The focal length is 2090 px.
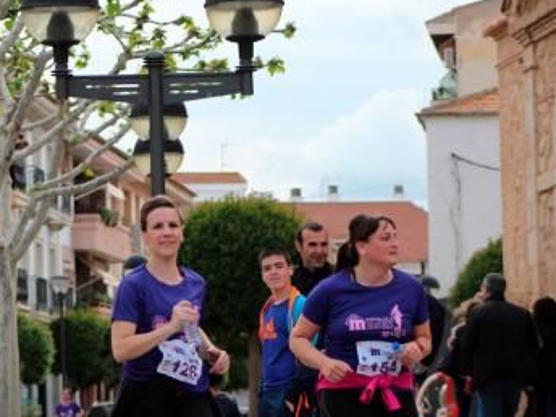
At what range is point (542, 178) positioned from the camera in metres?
28.2

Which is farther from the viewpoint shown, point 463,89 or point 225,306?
point 463,89

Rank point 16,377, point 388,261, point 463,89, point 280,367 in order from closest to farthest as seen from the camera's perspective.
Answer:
point 388,261, point 280,367, point 16,377, point 463,89

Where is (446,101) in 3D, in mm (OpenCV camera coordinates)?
(4986, -3173, 61684)

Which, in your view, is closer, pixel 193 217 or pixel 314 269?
pixel 314 269

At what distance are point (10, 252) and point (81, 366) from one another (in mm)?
40150

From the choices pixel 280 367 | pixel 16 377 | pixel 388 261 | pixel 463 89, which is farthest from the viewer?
pixel 463 89

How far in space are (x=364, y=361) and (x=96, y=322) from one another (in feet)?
210

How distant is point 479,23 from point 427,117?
19.6ft

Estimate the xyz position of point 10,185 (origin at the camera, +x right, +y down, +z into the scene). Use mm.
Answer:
(-5038, -441, 39310)

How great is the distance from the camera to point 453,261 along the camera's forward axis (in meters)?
60.6

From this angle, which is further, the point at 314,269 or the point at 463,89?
the point at 463,89

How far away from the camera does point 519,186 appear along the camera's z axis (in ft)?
97.6

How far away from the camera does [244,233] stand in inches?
1485

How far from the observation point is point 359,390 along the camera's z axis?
30.2 feet

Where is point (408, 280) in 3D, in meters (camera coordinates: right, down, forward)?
(0.59, 0.32, 9.41)

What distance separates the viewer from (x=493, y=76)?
6398 centimetres

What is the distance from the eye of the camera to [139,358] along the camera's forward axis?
347 inches

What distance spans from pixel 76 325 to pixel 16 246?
3955cm

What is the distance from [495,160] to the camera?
58.8 metres

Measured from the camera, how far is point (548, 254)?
2816cm

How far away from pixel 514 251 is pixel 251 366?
5.52 meters

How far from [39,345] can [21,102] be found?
3966cm
